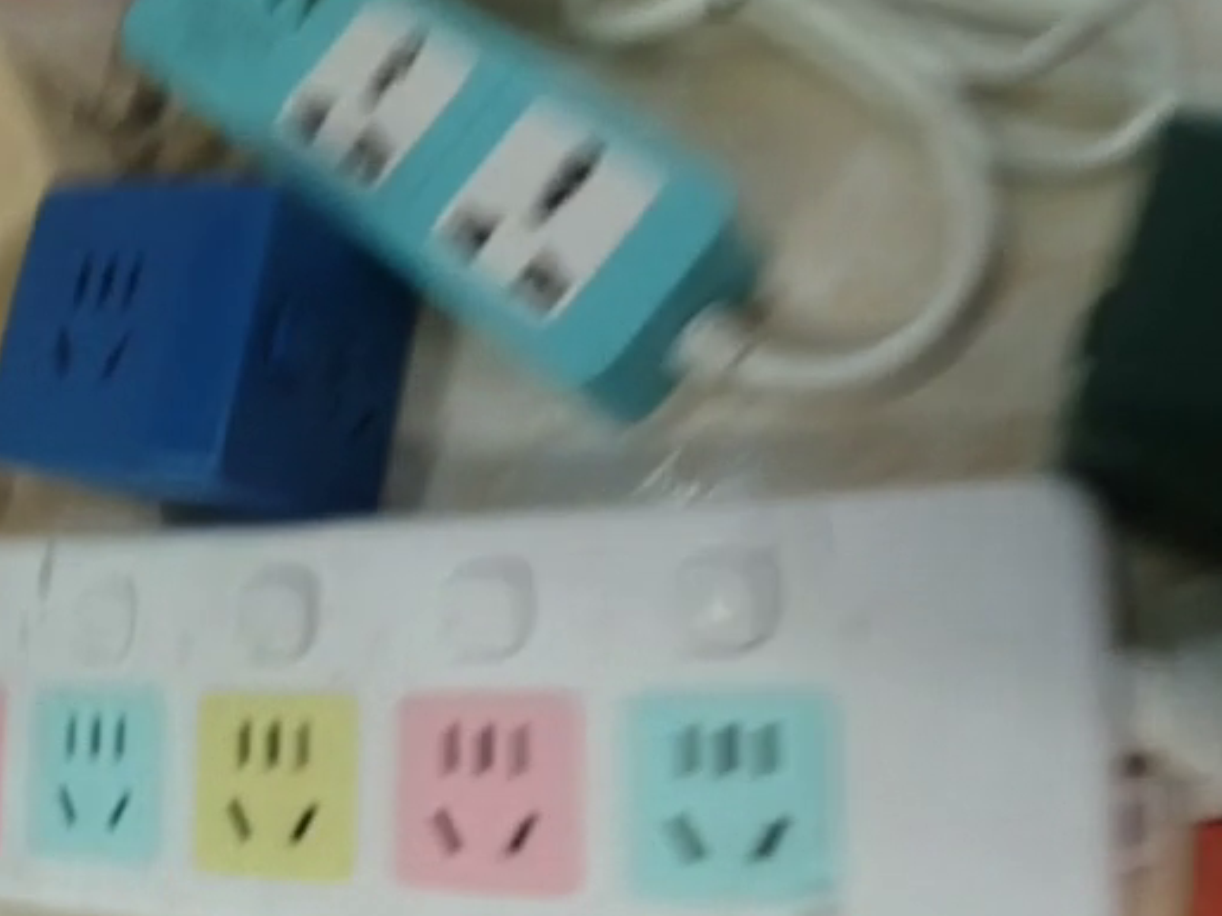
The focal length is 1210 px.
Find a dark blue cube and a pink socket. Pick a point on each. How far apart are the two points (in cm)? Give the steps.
Dark blue cube: pixel (205, 347), depth ≈ 20.5 cm
Pink socket: pixel (489, 760), depth ≈ 20.3 cm
Gap across the image ≈ 8.6 cm
Depth gap = 20.5 - 20.3 = 0.2 cm
Straight-line distance = √(gap across the image² + depth gap²) = √(8.6² + 0.2²) = 8.6 cm
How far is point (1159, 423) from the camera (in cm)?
16.0
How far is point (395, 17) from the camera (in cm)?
24.6
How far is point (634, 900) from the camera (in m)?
0.19
